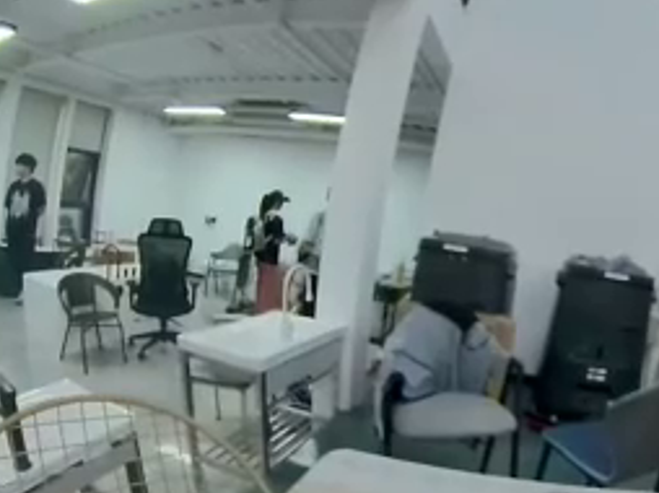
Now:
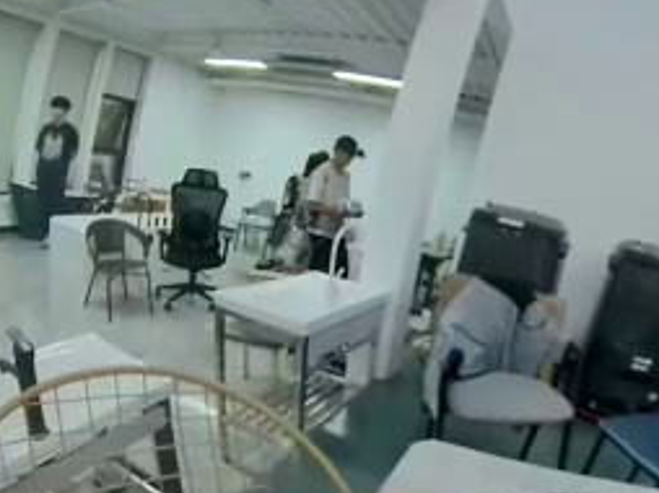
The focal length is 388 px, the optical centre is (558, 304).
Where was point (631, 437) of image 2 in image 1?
[570, 444]
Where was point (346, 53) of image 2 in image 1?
[300, 94]
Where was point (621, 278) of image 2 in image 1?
[569, 293]
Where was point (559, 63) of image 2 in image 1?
[498, 91]
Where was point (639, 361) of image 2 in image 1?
[595, 372]
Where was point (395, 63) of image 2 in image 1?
[341, 103]
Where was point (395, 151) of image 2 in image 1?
[342, 189]
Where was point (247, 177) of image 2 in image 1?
[213, 222]
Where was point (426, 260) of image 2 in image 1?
[386, 292]
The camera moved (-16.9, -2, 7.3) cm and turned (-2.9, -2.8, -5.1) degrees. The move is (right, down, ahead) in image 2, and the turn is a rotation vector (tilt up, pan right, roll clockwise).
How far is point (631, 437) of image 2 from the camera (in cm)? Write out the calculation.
Same point in image 1: (570, 444)
Lens distortion: small
With the camera's turn undone = (570, 444) rotated by (2.9, 2.8, 5.1) degrees = (577, 424)
Parallax in x = 577 - 631 = -54 px
Pixels from centre = 577 - 558 = 19 px
Depth = (focal length * move right - pixels from centre * move ahead) / parallax = (388 * (-16.9) - 19 * 7.3) / (-54) = (-6557.2 - 138.7) / (-54) = -6695.9 / (-54) = 124.0 cm
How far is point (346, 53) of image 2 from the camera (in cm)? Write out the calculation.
Same point in image 1: (300, 94)
Lens distortion: too large to triangulate
Depth ≈ 353.8 cm
